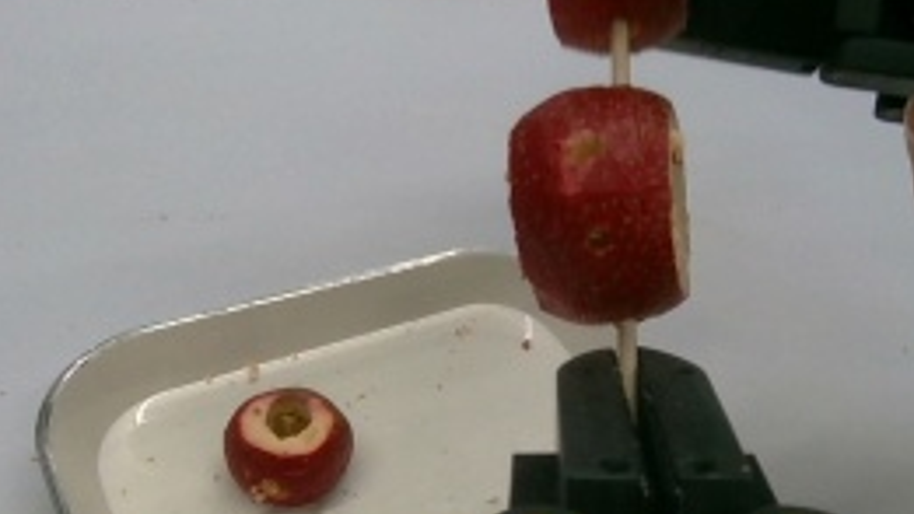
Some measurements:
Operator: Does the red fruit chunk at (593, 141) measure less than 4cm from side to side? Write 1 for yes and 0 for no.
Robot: 1
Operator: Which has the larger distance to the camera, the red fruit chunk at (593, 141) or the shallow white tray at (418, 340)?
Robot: the shallow white tray
